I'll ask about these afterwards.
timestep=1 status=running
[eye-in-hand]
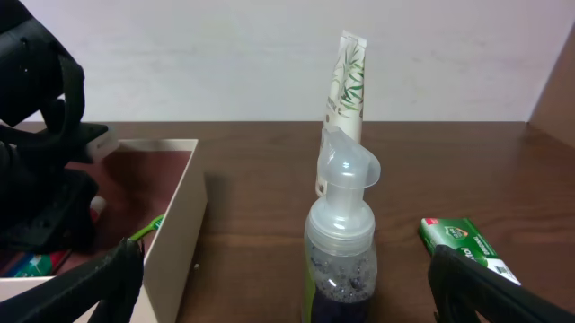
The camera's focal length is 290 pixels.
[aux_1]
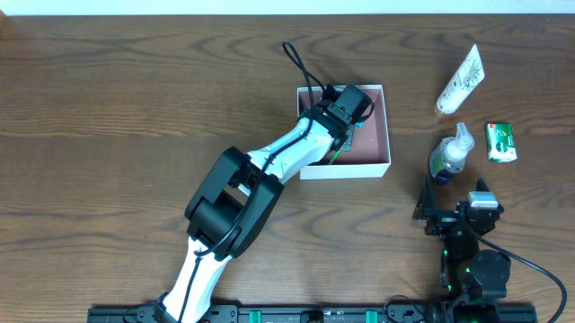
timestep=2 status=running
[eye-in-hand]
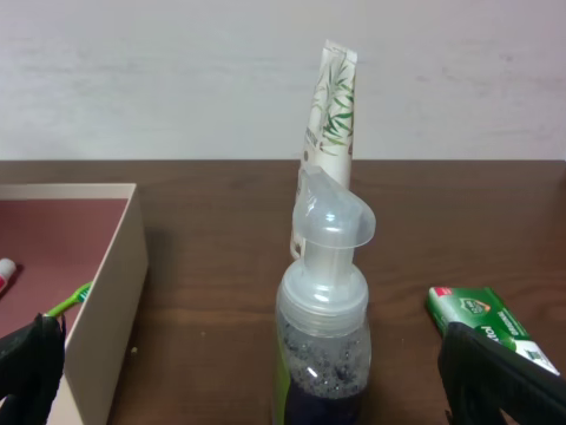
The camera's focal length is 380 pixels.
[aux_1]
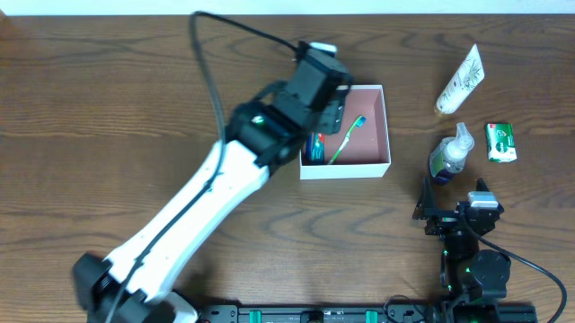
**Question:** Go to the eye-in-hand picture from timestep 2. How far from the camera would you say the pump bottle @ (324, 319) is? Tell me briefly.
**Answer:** Roughly 6.5 inches from the viewpoint.

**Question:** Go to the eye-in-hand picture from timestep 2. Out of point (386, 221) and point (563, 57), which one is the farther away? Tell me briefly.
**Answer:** That would be point (563, 57).

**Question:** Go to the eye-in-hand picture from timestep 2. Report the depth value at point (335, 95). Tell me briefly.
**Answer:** The depth is 10.6 inches.

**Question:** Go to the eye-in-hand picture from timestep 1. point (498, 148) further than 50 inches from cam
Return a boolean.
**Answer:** False

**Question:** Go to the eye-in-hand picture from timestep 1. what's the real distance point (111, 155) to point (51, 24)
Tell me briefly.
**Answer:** That's roughly 14.1 inches.

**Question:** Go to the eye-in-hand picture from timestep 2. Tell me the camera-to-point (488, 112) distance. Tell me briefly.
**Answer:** Depth: 24.2 inches.

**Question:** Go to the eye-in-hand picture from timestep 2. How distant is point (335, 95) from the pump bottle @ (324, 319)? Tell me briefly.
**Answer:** About 6.5 inches apart.

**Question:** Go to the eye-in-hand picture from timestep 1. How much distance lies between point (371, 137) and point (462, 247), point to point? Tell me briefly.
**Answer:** approx 11.9 inches

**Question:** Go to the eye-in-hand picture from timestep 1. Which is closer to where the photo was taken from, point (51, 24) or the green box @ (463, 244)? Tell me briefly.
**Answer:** Going with the green box @ (463, 244).

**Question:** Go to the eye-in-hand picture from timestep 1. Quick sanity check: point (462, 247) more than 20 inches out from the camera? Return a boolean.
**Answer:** False

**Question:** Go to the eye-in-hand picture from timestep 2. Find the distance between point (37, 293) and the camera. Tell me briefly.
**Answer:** Depth: 13.0 inches.

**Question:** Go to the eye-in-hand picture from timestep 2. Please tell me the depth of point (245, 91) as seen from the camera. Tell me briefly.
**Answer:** I'd say 22.0 inches.

